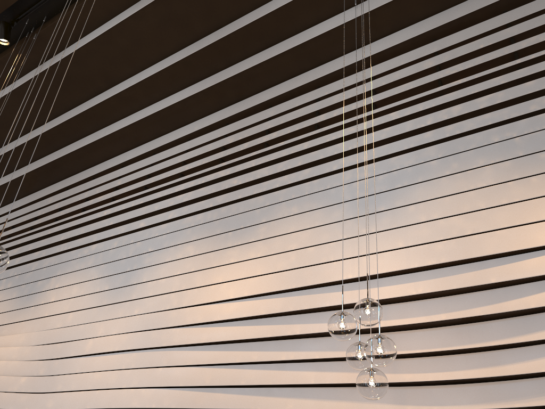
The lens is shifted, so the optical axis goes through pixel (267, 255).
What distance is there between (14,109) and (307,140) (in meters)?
4.30

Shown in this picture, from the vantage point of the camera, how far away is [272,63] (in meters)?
4.93

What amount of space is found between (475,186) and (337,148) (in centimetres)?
132

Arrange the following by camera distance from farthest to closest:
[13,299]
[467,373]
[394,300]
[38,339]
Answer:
1. [13,299]
2. [38,339]
3. [394,300]
4. [467,373]

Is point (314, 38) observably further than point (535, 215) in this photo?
Yes

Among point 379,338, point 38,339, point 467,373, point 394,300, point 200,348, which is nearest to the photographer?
point 379,338

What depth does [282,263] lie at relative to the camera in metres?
3.97

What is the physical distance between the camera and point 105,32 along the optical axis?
204 inches

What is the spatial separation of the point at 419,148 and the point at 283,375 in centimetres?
213

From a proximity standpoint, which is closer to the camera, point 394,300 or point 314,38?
point 394,300

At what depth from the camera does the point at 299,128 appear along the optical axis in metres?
4.73

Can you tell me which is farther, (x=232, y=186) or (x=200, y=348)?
(x=232, y=186)

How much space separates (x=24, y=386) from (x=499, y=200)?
4.90m

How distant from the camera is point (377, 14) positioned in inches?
171

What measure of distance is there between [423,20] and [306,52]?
114 cm

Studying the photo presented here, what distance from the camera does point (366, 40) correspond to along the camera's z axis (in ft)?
15.1

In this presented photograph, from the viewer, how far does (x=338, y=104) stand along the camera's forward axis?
15.2 feet

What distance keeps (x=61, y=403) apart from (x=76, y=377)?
28 centimetres

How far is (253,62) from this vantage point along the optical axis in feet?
16.4

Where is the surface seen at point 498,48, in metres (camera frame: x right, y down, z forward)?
(1.95, -1.74, 3.96)

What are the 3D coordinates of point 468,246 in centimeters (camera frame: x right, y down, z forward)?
(136, -6, 318)

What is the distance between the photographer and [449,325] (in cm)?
328

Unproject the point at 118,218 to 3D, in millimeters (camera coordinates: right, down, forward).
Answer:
(-1778, -447, 5635)
